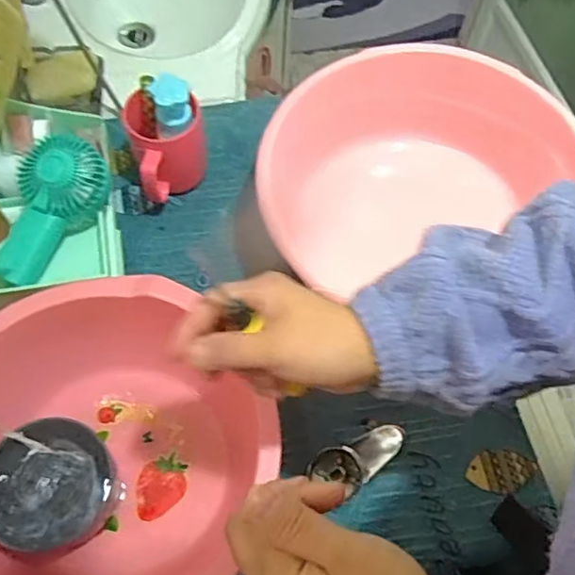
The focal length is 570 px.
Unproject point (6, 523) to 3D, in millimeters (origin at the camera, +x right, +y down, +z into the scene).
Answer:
(-226, 190, 460)

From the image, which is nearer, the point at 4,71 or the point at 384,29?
the point at 4,71

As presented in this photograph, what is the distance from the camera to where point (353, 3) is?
199.8 cm

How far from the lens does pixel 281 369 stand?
0.33 metres

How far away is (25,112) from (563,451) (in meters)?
0.68

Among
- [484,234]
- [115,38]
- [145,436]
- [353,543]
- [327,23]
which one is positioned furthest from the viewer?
[327,23]

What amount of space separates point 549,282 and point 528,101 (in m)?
0.38

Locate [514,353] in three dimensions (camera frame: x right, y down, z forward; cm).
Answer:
(13.1, 3.8, 32.8)

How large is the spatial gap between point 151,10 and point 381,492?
912mm

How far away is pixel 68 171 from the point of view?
50.6 cm

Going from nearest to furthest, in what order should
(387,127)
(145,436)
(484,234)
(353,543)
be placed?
(353,543), (484,234), (145,436), (387,127)

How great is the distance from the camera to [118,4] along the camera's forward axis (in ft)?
3.35

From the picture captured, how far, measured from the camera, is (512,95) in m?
0.62

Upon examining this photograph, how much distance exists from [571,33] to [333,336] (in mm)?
1338

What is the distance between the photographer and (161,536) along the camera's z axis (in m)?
0.51

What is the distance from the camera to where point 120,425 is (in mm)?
562

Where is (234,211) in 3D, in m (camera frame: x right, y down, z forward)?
(-0.064, -0.091, 0.687)

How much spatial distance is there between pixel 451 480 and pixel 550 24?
1.23 meters

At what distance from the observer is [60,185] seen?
0.50 meters

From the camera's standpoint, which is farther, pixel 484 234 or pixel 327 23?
pixel 327 23

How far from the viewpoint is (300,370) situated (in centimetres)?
32.3

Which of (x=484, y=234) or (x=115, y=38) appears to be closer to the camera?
(x=484, y=234)

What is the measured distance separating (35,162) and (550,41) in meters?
1.31
